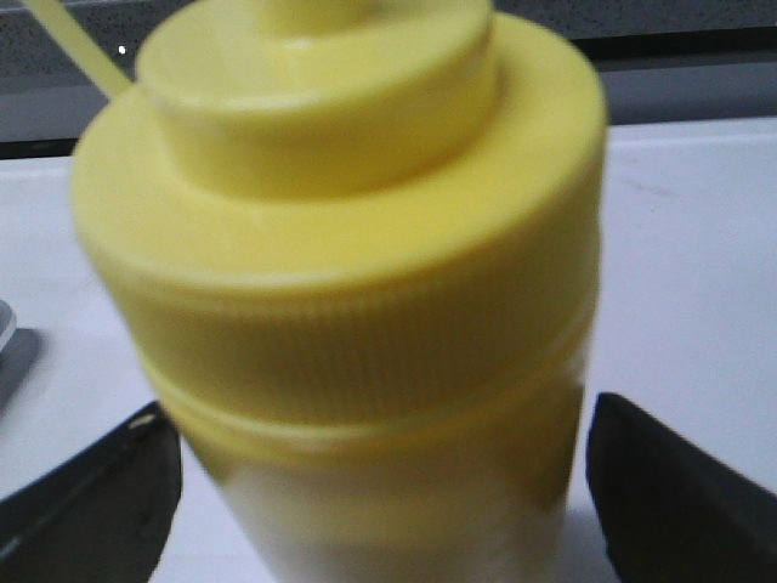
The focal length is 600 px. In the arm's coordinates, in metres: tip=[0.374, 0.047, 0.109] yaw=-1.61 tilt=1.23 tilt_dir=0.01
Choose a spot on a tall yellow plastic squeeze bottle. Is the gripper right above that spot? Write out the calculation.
Tall yellow plastic squeeze bottle: pixel (335, 199)
Where the gripper would land: (400, 441)
Error right in the image ≈ 0.002 m
Error up in the image ≈ -0.019 m (as if seen from straight overhead; perspective puts the point's pixel above the landing spot)
Image right, in the arm's axes = (cos(yaw), sin(yaw)) = (cos(-1.61), sin(-1.61)) = (-0.039, -0.999)
Image up, in the arm's axes = (-sin(yaw), cos(yaw)) = (0.999, -0.039)
Move = error right * image right + error up * image up = 0.002 * (-0.039, -0.999) + (-0.019) * (0.999, -0.039) = (-0.019, -0.001) m
New position = tip + move = (0.374, 0.047) + (-0.019, -0.001) = (0.355, 0.046) m
Length of the move = sqrt((-0.019)^2 + (-0.001)^2) = 0.019 m
Lined up (within 0.02 m)? 0.019 < 0.02, so yes
